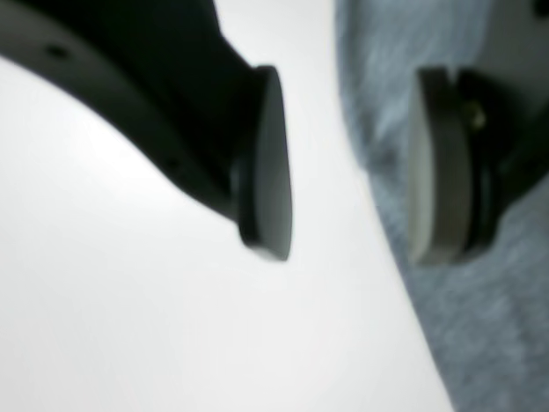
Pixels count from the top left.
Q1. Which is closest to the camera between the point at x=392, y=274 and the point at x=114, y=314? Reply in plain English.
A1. It's the point at x=392, y=274.

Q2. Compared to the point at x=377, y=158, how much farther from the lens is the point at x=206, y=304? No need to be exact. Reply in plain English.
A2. Close to 4 cm.

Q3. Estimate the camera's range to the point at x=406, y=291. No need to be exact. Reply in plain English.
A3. About 22 cm.

